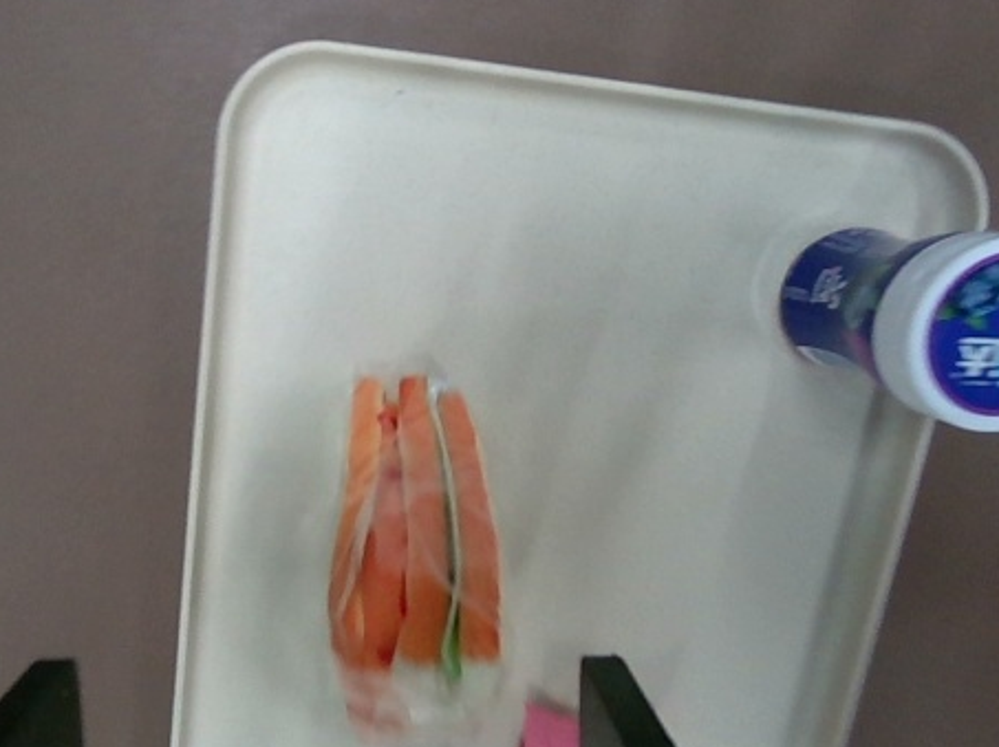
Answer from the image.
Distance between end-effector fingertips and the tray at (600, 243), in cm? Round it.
The straight-line distance between the gripper tips and the tray at (600, 243) is 19 centimetres.
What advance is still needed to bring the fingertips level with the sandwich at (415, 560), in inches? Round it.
Looking down the gripper's axis, the fingertips are behind the sandwich at (415, 560) by 3 inches.
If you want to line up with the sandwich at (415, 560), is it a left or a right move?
To bring the tool in line with the sandwich at (415, 560), nudge it right.
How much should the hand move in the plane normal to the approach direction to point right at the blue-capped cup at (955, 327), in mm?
In the end effector's frame, pointing the fingers straight at the blue-capped cup at (955, 327) calls for a shift of 159 millimetres right and 56 millimetres up.
